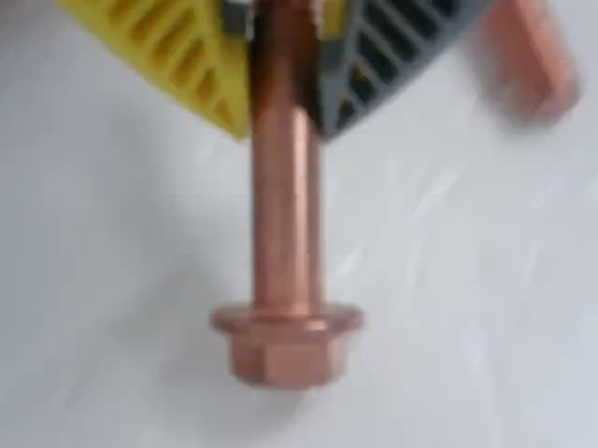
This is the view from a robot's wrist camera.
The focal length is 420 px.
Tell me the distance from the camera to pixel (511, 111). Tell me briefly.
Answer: Estimated at 6.1 inches.
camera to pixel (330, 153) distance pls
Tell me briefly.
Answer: Estimated at 6.2 inches.
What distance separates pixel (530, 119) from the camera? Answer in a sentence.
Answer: The camera is 6.1 inches from pixel (530, 119).
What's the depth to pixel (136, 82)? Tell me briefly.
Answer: 5.8 inches, roughly.
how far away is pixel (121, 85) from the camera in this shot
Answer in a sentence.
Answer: I'd say 5.8 inches.
